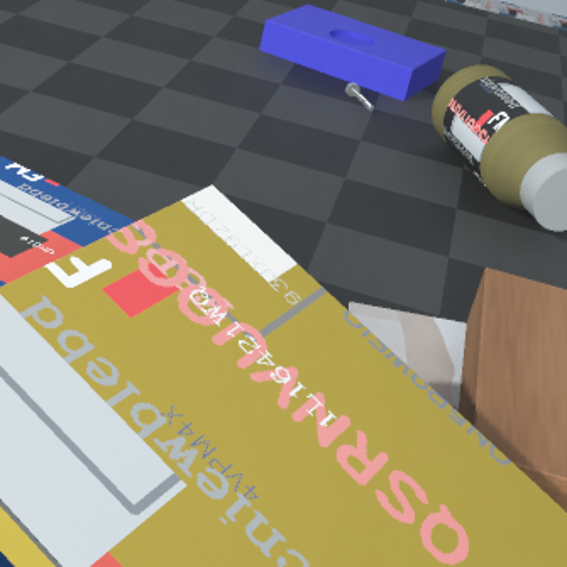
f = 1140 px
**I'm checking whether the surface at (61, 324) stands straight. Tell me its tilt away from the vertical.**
about 70°

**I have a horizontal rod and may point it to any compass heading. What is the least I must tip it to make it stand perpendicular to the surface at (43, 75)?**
about 90°

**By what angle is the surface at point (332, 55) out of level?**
about 90°

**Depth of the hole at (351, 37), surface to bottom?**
about 0.3 cm

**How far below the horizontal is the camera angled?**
about 28°

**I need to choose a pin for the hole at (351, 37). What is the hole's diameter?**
about 2.5 cm

